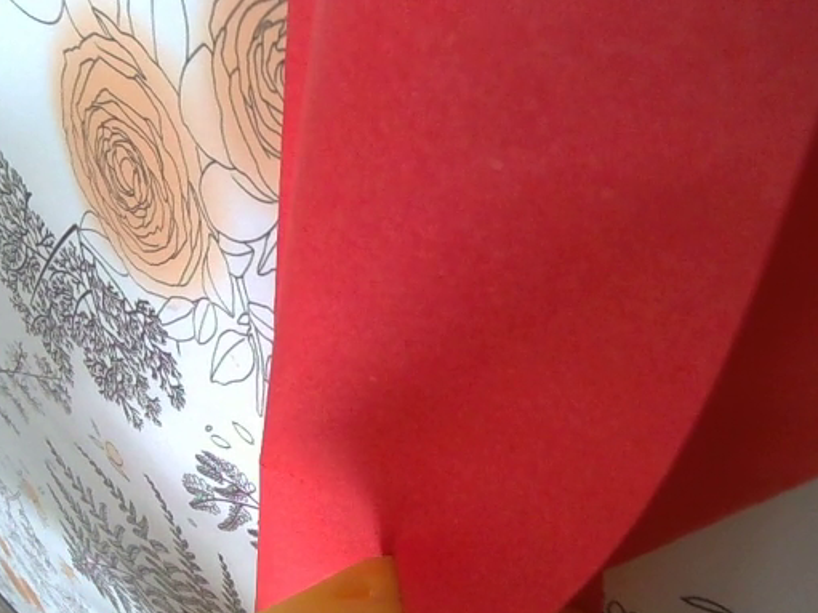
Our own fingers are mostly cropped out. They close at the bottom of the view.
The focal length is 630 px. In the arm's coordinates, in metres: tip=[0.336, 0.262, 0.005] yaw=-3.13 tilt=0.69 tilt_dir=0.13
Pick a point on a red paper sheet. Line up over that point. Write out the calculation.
Red paper sheet: at (553, 301)
Where the gripper would land: (413, 583)
Offset right in the picture ≈ 0.019 m
Offset up in the picture ≈ 0.054 m
Picture right, in the arm's axes = (cos(yaw), sin(yaw)) = (cos(-3.13), sin(-3.13)) = (-1.000, -0.012)
Picture up, in the arm's axes = (-sin(yaw), cos(yaw)) = (0.012, -1.000)
Move = offset right × picture right + offset up × picture up = 0.019 × (-1.000, -0.012) + 0.054 × (0.012, -1.000) = (-0.018, -0.054) m
Target = tip + move = (0.336, 0.262) + (-0.018, -0.054) = (0.318, 0.208) m
Distance to move = √((-0.018)² + (-0.054)²) = 0.057 m
Lined up before the move (within 0.02 m)? 0.057 ≥ 0.02, so no
